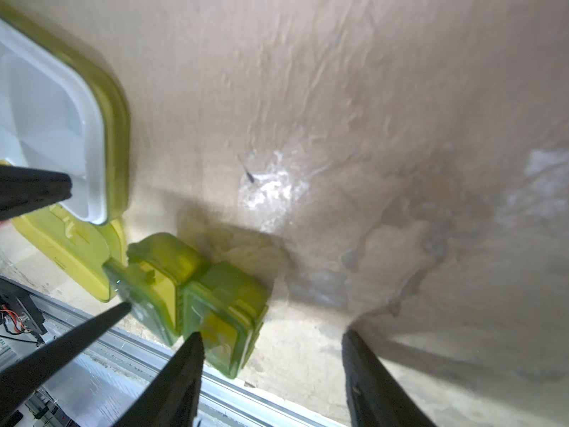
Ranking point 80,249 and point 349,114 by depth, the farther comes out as point 80,249.
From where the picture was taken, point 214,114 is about 7.9 cm away.
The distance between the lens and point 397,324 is 8.9 cm.
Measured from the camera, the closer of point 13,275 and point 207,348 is point 207,348.
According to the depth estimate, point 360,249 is 8.1 cm from the camera.
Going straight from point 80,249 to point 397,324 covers 18.8 cm.
